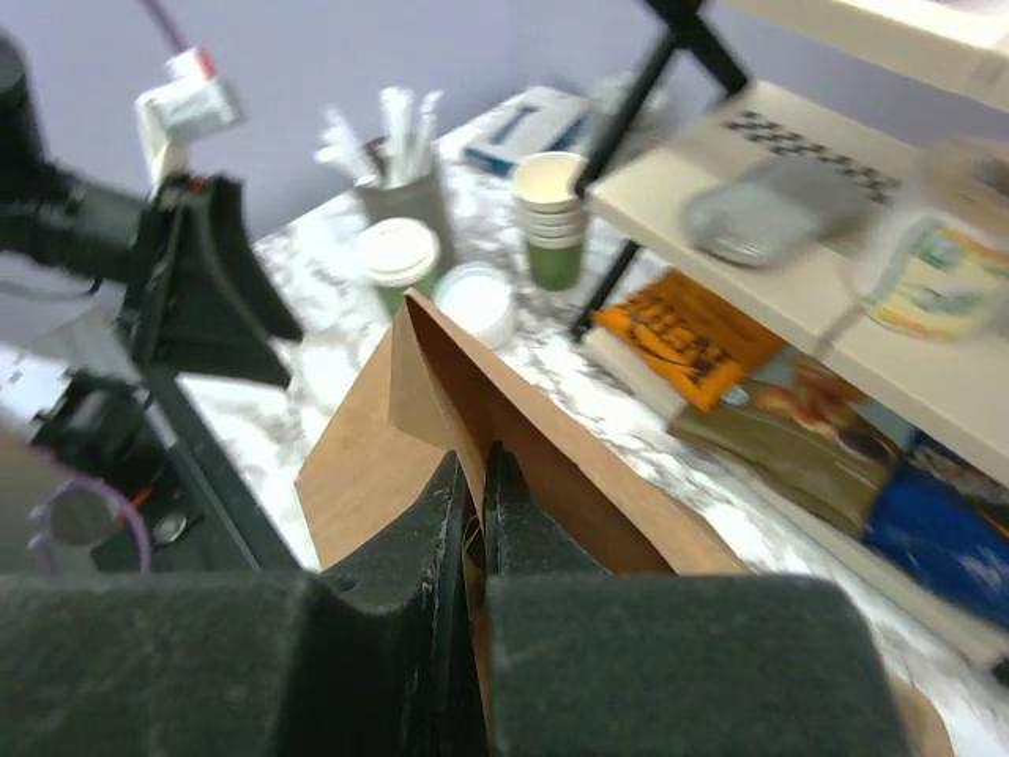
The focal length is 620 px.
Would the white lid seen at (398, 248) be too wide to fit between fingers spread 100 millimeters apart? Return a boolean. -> false
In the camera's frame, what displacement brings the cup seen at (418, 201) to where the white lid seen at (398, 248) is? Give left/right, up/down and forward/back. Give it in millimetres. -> 19 left, then 59 down, then 24 back
